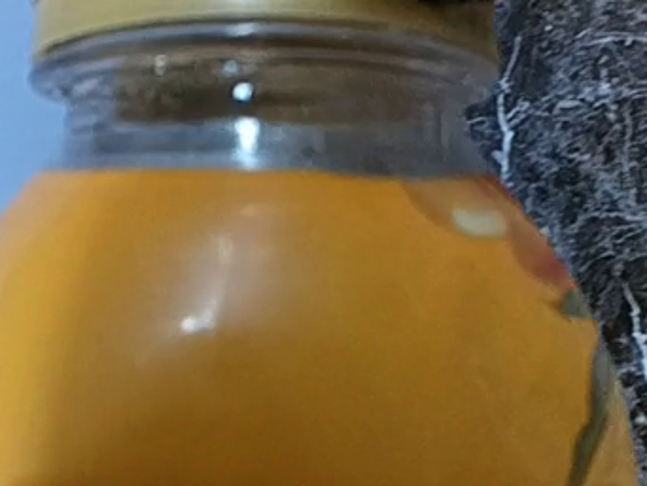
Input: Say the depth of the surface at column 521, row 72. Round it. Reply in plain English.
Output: Along the camera's viewing axis, the surface at column 521, row 72 is 0.48 metres out.
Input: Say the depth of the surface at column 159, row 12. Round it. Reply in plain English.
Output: Along the camera's viewing axis, the surface at column 159, row 12 is 0.06 metres out.
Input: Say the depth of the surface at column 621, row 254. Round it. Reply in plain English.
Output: Along the camera's viewing axis, the surface at column 621, row 254 is 0.39 metres out.
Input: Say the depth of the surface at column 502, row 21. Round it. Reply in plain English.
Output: Along the camera's viewing axis, the surface at column 502, row 21 is 0.50 metres out.
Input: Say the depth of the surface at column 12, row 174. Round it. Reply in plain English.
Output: Along the camera's viewing axis, the surface at column 12, row 174 is 0.61 metres out.
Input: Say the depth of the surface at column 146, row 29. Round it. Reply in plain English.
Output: Along the camera's viewing axis, the surface at column 146, row 29 is 0.06 metres out.
